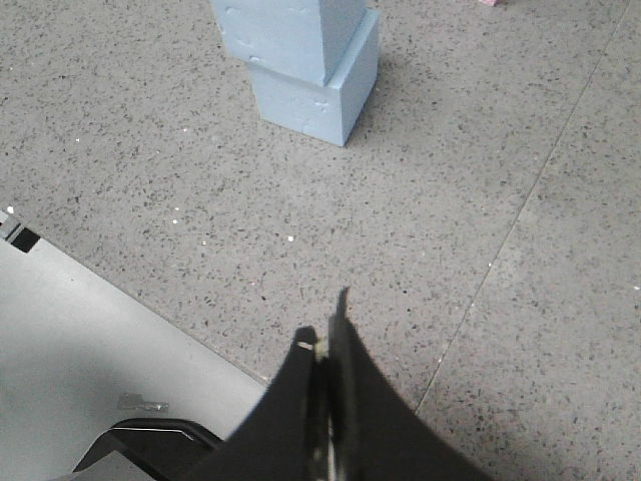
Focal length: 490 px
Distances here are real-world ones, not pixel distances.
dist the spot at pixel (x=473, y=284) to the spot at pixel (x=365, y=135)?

About 11.7 centimeters.

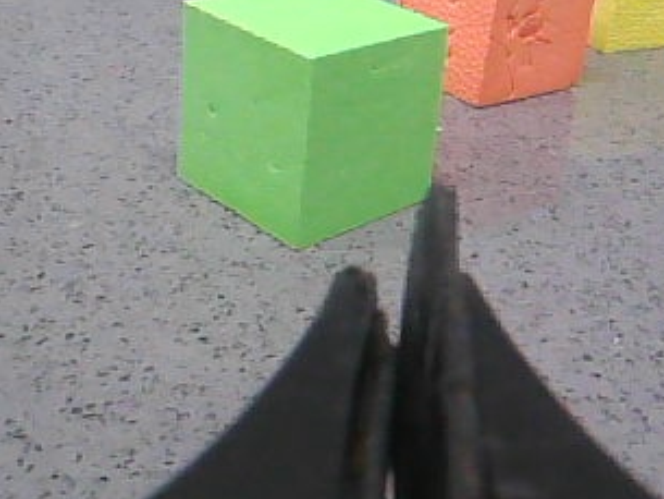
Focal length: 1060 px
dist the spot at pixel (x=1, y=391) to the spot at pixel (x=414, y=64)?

About 14.9 centimeters.

